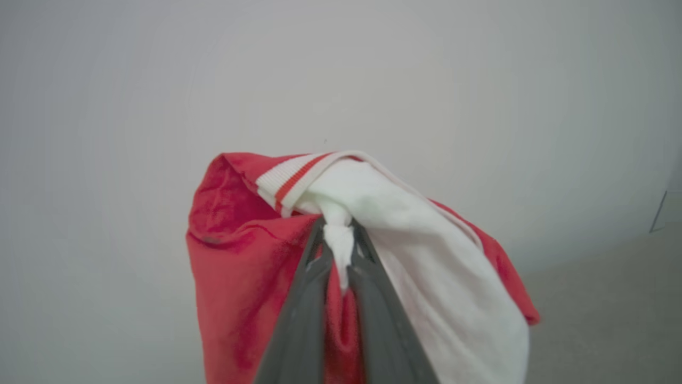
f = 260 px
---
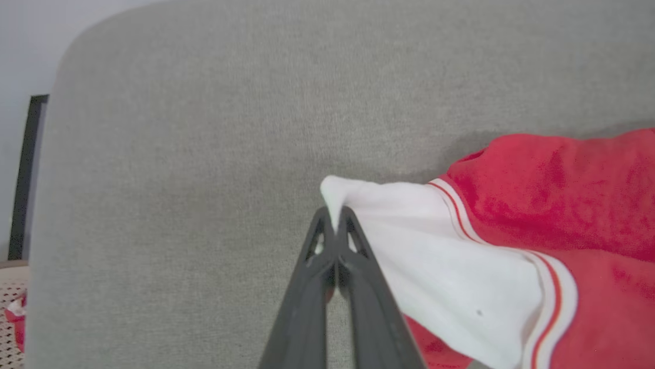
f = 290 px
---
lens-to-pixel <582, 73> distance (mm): 253
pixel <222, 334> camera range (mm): 216
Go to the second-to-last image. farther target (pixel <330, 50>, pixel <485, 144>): pixel <485, 144>
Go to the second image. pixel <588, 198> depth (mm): 191
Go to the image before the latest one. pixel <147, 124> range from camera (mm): 379
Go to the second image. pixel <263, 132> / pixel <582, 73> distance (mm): 304
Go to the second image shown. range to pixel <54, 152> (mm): 261
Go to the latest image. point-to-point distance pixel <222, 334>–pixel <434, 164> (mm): 209
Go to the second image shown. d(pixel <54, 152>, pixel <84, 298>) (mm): 138
